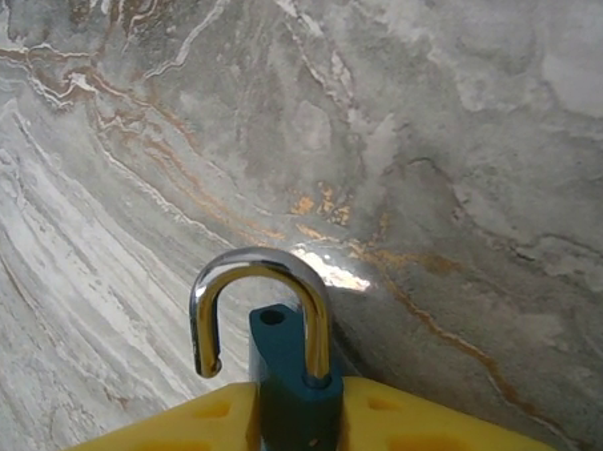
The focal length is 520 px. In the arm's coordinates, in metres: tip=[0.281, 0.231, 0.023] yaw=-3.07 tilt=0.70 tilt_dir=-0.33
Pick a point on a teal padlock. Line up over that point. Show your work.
Teal padlock: at (294, 414)
Going straight down, the gripper lands at: (299, 404)
Gap right in the image ~ 0.005 m
Gap up in the image ~ 0.003 m
Image right, in the arm's axes = (cos(yaw), sin(yaw)) = (cos(-3.07), sin(-3.07)) = (-0.997, -0.072)
Image up, in the arm's axes = (-sin(yaw), cos(yaw)) = (0.072, -0.997)
Move = gap right * image right + gap up * image up = 0.005 * (-0.997, -0.072) + 0.003 * (0.072, -0.997) = (-0.005, -0.003) m
Goal = tip + move = (0.281, 0.231) + (-0.005, -0.003) = (0.276, 0.228) m
Length of the move = sqrt((-0.005)**2 + (-0.003)**2) = 0.006 m
Lined up before moving (within 0.02 m)? 0.006 < 0.02, so yes
